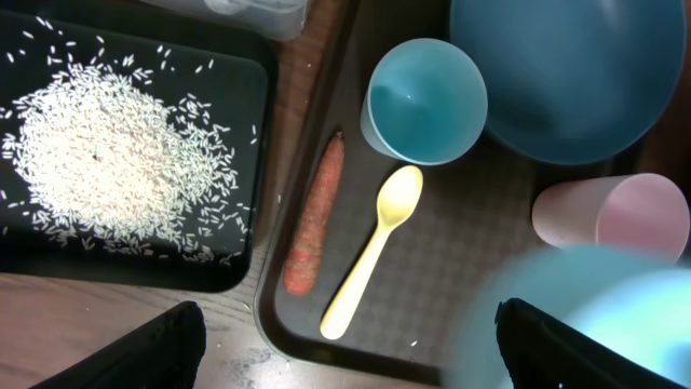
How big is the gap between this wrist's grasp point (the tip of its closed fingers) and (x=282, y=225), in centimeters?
19.1

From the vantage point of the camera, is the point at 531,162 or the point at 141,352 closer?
the point at 141,352

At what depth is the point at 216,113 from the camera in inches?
10.85

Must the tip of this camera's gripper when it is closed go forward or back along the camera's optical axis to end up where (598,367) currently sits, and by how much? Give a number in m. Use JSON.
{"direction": "back", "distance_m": 0.035}

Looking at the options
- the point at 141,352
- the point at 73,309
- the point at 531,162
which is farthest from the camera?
the point at 531,162

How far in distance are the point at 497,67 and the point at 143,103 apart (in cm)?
29.2

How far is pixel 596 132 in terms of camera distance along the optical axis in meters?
0.296

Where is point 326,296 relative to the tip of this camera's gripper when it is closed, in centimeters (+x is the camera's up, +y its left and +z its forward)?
(-5.2, 1.7, 20.1)

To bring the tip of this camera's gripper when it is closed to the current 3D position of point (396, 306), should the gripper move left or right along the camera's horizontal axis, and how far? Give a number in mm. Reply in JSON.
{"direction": "right", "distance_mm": 44}

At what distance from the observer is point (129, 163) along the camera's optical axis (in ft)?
0.875

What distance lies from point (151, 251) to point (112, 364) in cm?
23.7

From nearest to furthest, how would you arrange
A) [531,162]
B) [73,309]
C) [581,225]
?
[581,225], [73,309], [531,162]

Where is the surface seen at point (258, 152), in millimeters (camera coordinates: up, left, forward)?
(34, 72, 283)

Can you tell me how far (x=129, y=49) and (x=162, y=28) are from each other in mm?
31

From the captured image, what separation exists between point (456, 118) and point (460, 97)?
14mm

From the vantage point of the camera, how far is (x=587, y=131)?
0.301 meters

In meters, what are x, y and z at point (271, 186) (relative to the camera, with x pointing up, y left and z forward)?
(0.007, 0.062, 0.287)

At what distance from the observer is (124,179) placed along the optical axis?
0.267 meters

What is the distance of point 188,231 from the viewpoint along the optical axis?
0.278 meters

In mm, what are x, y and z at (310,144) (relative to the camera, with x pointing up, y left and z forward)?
(41, 31, 286)

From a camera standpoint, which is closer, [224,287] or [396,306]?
[224,287]

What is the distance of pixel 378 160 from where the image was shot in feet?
0.975

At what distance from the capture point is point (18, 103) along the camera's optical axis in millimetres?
254

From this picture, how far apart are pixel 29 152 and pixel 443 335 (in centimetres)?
36.3

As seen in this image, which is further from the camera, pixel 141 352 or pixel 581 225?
pixel 581 225

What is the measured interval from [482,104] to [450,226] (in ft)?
0.409

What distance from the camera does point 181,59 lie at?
26.9 centimetres
